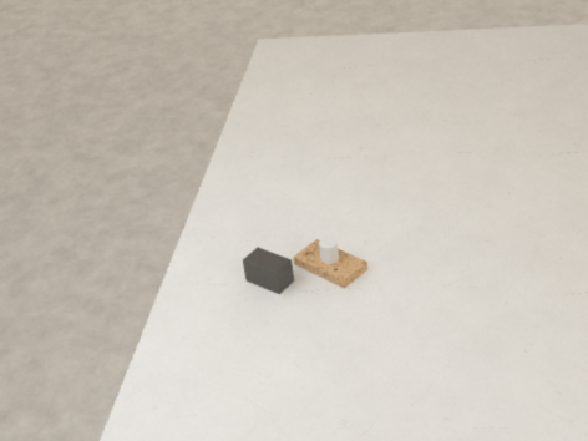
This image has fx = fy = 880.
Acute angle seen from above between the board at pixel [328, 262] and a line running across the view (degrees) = 42
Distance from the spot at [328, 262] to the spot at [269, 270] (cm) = 8.4
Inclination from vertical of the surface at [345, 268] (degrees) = 89
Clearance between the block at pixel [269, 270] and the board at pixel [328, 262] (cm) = 2.7
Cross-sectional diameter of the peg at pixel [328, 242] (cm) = 2.4
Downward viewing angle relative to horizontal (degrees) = 35
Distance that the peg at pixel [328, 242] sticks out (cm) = 2.6
